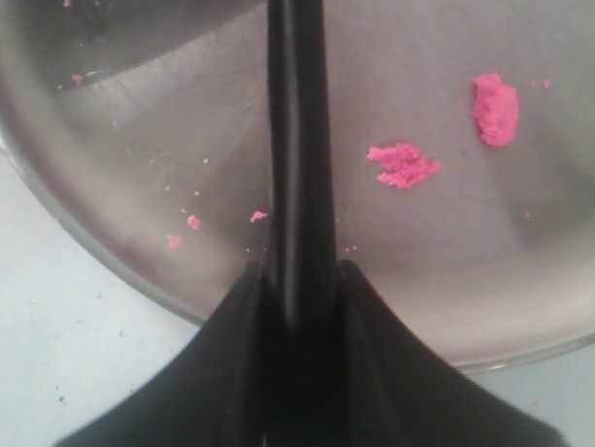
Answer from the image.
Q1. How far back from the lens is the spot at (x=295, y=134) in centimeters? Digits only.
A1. 11.1

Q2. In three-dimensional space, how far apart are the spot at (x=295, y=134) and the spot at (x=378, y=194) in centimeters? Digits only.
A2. 4.3

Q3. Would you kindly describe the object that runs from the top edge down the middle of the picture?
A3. It is a long, smooth, shiny black object shaped like a bar.

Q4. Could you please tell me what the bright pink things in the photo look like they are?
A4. They look like soft, crumbly lumps and bits of some pink material.

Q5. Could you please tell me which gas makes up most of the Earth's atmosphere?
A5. Nitrogen

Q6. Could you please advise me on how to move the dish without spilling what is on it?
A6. Keep it level and move it slowly so the loose bits don't slide off.

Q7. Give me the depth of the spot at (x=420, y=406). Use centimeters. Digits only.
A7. 7.0

